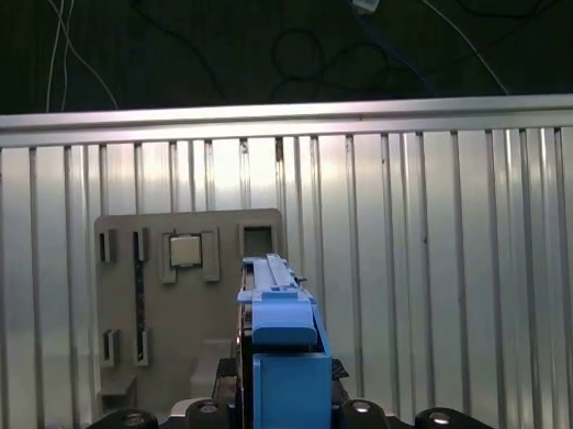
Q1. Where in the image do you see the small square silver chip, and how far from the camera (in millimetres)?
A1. 186,250, 473 millimetres

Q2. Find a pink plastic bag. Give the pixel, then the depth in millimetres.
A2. not in frame

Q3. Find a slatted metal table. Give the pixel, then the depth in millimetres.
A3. 448,273, 492 millimetres

